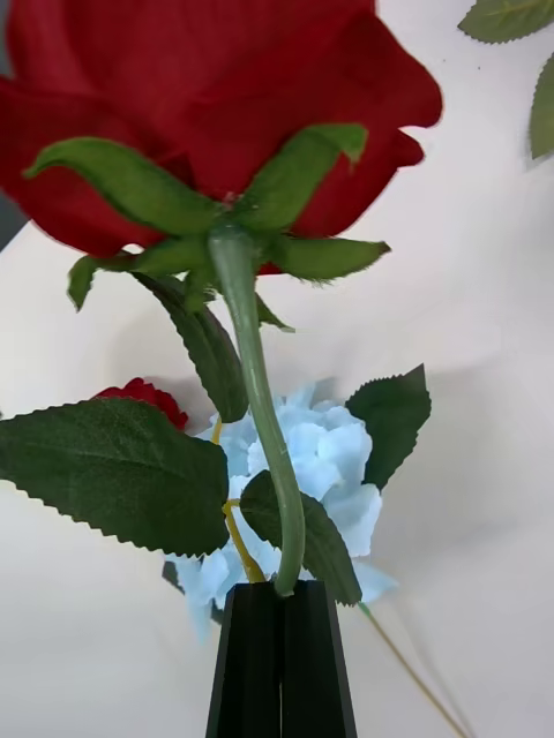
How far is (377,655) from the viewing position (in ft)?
1.038

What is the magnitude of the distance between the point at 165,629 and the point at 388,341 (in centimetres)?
31.5

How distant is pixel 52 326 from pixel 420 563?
1.115 feet

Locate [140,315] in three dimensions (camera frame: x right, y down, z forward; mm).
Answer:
(-100, -42, 347)

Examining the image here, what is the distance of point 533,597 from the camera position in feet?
0.883

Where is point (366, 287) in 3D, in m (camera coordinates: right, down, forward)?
(0.058, -0.051, 0.278)

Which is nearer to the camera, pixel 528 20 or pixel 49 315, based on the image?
pixel 528 20

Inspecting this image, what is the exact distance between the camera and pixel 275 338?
12.08 inches

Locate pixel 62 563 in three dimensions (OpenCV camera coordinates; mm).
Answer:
(-199, 185, 430)

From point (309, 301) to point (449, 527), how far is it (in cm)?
16.7

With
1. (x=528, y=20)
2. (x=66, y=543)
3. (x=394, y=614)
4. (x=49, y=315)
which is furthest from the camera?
(x=66, y=543)

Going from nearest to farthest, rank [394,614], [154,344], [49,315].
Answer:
[394,614] < [154,344] < [49,315]

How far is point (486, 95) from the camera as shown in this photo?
237 mm

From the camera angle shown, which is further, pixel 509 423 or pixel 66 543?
pixel 66 543

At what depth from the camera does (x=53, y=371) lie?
393 millimetres

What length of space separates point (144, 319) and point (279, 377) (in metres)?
0.117

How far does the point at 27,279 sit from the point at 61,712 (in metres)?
0.446

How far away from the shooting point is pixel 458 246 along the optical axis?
254mm

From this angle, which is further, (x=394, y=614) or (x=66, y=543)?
(x=66, y=543)

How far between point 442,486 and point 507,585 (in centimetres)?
7.1

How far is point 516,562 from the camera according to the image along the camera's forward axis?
270 millimetres

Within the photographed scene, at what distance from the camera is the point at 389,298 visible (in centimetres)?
27.3

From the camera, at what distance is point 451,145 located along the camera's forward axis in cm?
24.7
